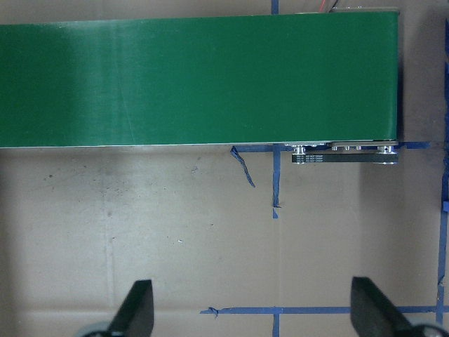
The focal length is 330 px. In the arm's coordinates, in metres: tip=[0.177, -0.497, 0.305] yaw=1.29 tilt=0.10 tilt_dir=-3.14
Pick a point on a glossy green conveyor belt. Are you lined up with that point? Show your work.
Glossy green conveyor belt: pixel (299, 77)
Going straight down, the gripper lands at: (241, 205)
Offset right in the image ≈ 0.073 m
Offset up in the image ≈ 0.162 m
Image right, in the arm's axes = (cos(yaw), sin(yaw)) = (cos(1.29), sin(1.29)) = (0.277, 0.961)
Image up, in the arm's axes = (-sin(yaw), cos(yaw)) = (-0.961, 0.277)
Move = offset right × image right + offset up × image up = 0.073 × (0.277, 0.961) + 0.162 × (-0.961, 0.277) = (-0.135, 0.115) m
Target = tip + move = (0.177, -0.497) + (-0.135, 0.115) = (0.042, -0.382) m
Distance to move = √((-0.135)² + 0.115²) = 0.177 m
Lined up (within 0.02 m)? 0.177 ≥ 0.02, so no
